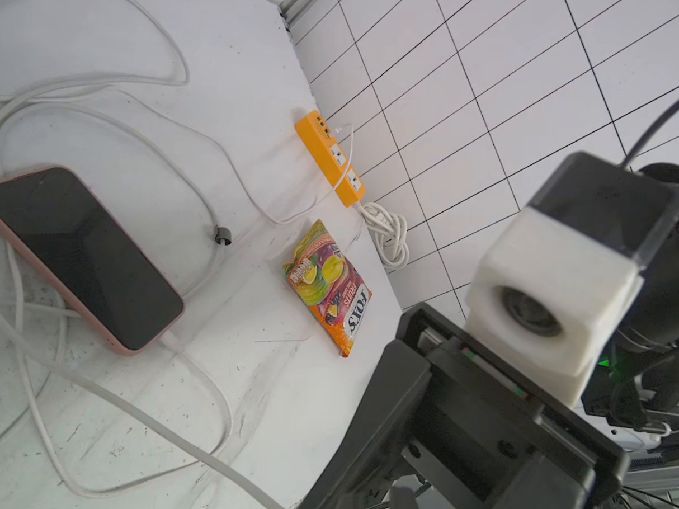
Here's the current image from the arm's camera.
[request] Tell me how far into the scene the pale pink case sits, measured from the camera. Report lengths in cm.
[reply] Maybe 29.6cm.
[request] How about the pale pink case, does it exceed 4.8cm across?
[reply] Yes
